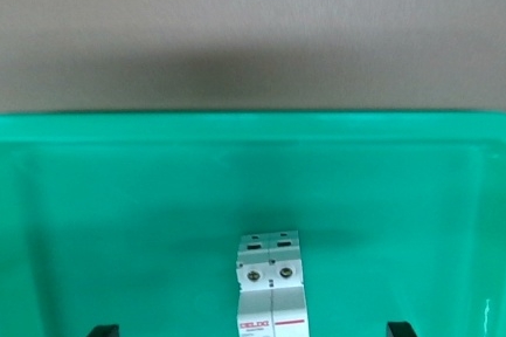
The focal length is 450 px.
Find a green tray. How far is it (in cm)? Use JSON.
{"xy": [23, 234], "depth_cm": 28.2}
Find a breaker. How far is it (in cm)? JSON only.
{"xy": [275, 310], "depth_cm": 23.3}
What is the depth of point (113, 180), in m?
0.27
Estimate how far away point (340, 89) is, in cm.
26.1
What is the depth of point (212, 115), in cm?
24.0
